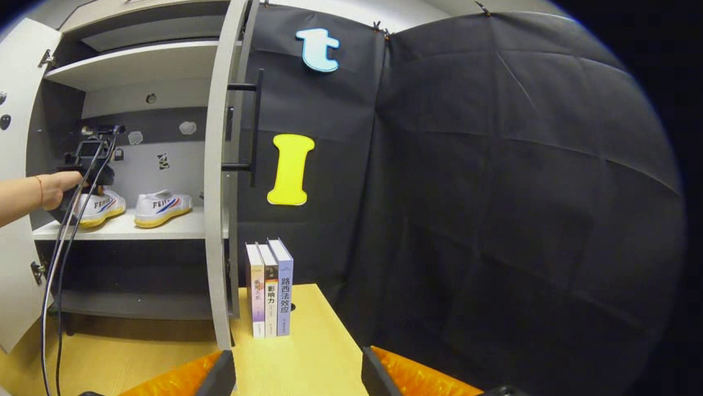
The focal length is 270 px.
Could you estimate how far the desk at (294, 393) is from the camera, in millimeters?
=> 369 mm
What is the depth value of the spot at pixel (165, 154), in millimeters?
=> 595 mm
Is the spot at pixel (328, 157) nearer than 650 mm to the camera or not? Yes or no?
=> no
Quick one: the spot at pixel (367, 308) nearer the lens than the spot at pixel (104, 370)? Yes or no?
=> no
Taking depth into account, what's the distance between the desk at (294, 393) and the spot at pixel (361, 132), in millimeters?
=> 1059 mm
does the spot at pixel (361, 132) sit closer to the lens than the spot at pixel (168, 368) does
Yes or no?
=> no
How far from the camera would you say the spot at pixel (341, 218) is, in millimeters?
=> 1113 mm
